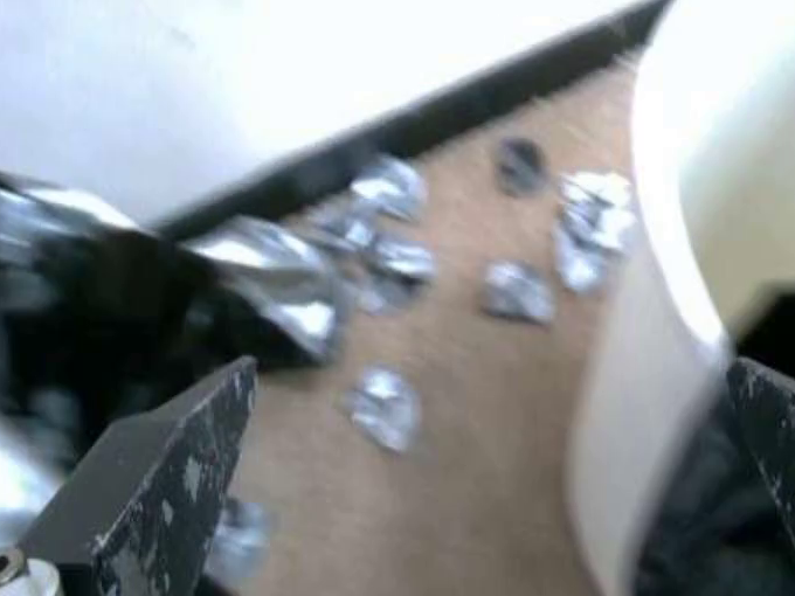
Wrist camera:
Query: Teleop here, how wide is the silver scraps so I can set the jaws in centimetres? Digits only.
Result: 6.0
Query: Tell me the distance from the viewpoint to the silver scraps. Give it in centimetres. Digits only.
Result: 49.1
